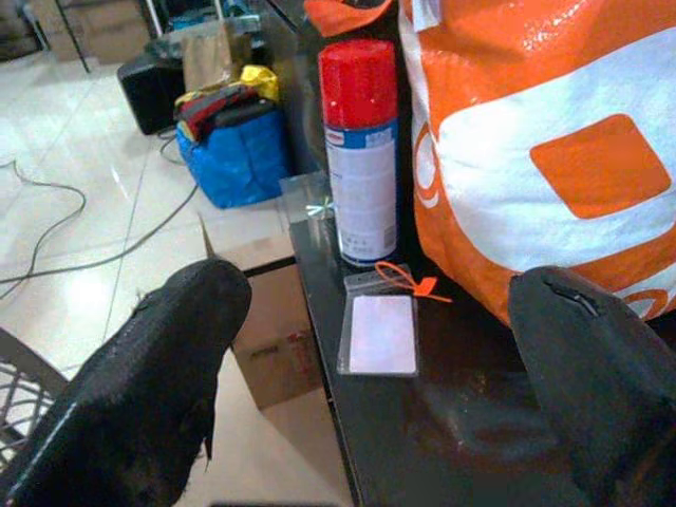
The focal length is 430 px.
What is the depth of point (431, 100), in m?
0.286
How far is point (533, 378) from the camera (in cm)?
9.2
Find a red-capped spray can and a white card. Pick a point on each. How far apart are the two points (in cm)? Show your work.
Red-capped spray can: at (357, 76), depth ≈ 31.3 cm
White card: at (383, 330), depth ≈ 35.9 cm
Gap across the image ≈ 19.5 cm
Depth gap = 35.9 − 31.3 = 4.6 cm
Straight-line distance = √(gap across the image² + depth gap²) = √(19.5² + 4.6²) = 20.0 cm
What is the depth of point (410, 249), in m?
0.423
